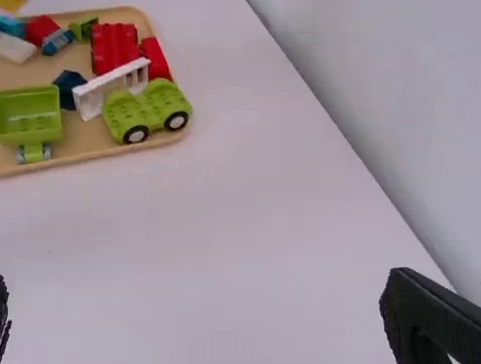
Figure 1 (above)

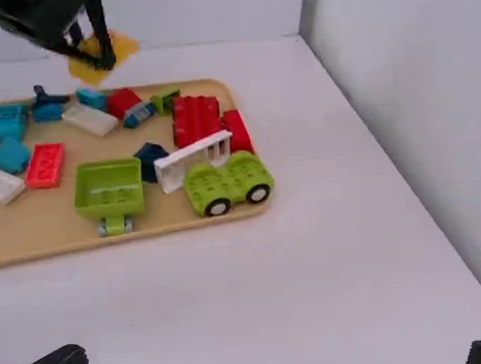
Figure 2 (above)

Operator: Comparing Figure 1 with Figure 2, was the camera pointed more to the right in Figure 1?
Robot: Yes.
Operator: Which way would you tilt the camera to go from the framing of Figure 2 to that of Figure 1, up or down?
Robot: Down.
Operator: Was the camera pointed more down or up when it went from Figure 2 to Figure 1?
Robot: Down.
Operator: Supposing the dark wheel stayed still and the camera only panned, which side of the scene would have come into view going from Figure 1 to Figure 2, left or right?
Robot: Left.
